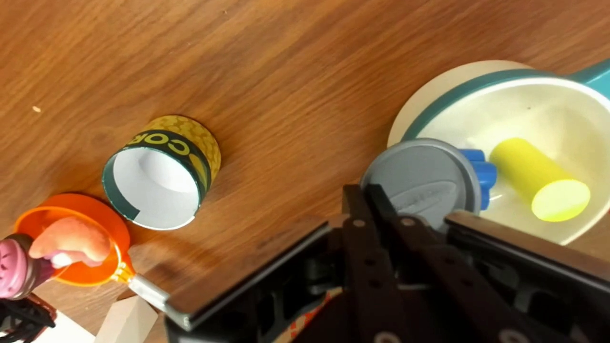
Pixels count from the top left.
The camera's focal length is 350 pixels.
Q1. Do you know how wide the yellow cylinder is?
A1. The yellow cylinder: about 3.1cm.

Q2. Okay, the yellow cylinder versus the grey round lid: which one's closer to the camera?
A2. The grey round lid sits closer.

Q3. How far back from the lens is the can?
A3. Roughly 23.8cm from the viewpoint.

